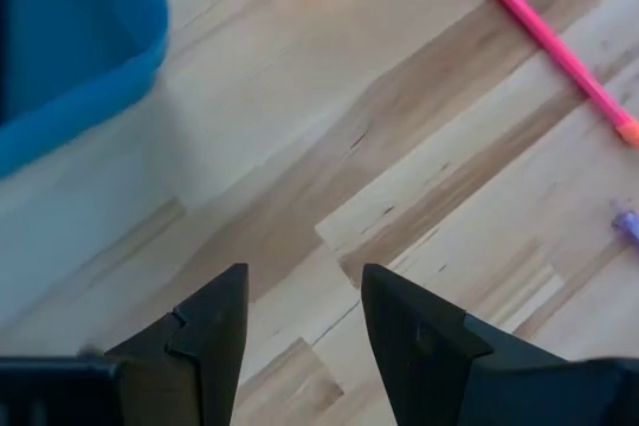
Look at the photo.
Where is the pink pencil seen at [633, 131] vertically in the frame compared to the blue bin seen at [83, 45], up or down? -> down
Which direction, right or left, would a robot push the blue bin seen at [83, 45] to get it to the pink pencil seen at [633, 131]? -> right
